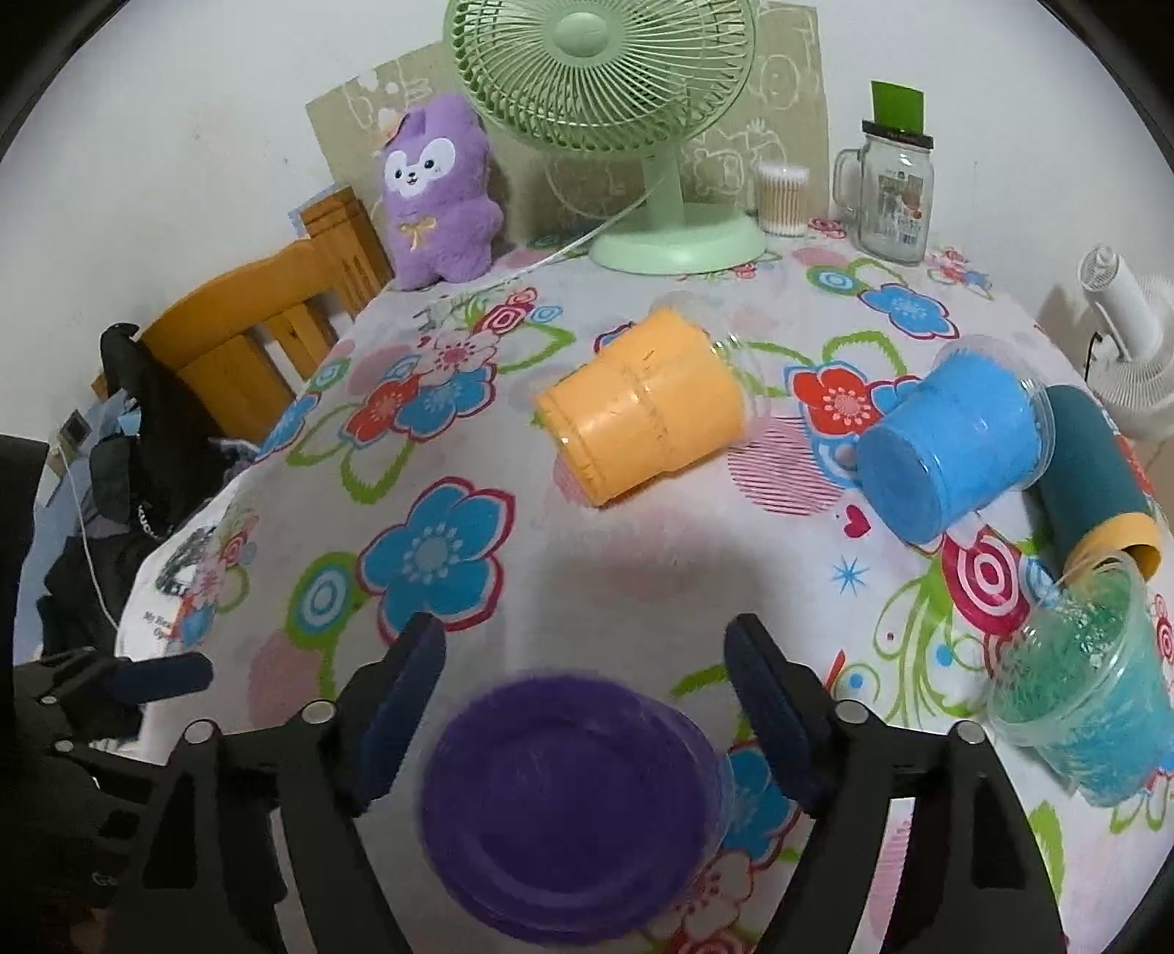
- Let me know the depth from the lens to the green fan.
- 10.1 inches
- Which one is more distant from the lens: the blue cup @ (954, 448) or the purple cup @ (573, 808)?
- the blue cup
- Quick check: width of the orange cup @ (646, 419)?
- 2.9 inches
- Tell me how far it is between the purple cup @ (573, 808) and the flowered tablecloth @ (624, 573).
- 4.9 inches
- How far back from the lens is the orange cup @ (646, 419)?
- 6.6 inches
